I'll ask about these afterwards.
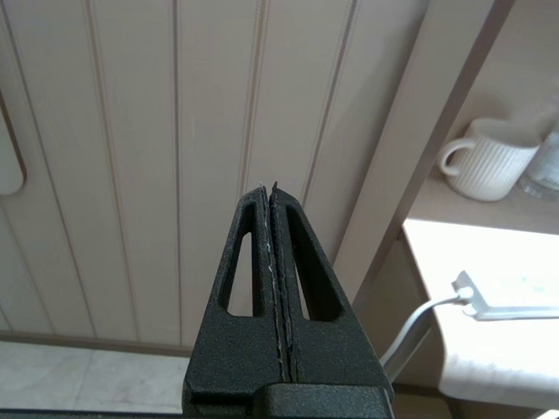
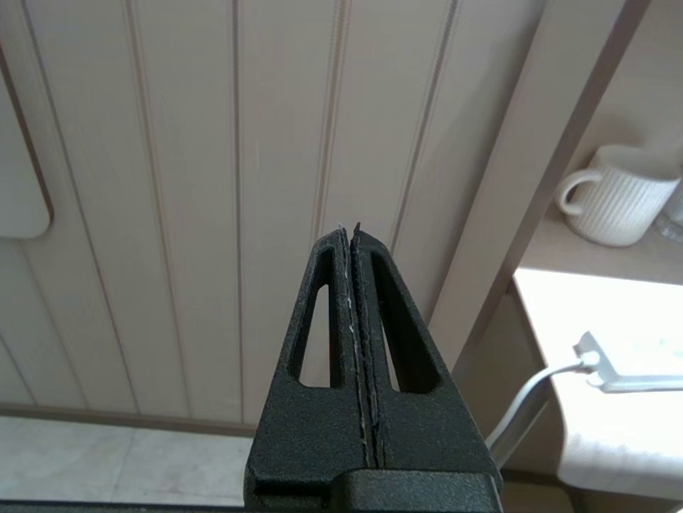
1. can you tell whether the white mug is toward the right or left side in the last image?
right
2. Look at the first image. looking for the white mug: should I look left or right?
right
